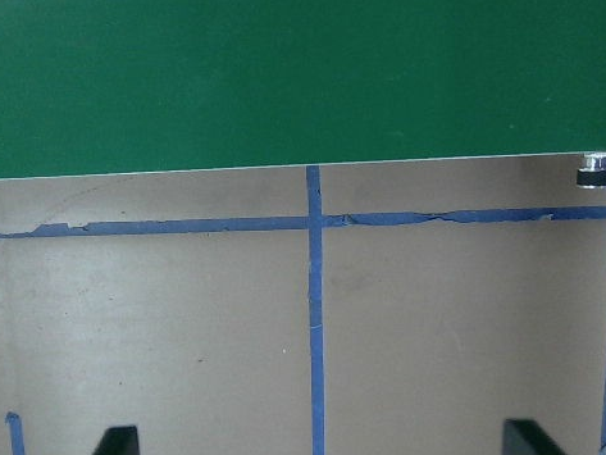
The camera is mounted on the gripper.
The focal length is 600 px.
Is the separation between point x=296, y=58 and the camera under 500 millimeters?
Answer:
Yes.
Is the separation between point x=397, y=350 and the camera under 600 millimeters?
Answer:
Yes.
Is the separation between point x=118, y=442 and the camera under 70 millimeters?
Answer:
No.
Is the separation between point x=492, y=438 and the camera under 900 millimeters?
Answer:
Yes.
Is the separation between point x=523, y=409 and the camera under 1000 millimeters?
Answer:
Yes.
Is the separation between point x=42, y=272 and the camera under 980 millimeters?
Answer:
Yes.
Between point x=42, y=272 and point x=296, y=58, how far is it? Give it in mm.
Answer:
~257 millimeters.
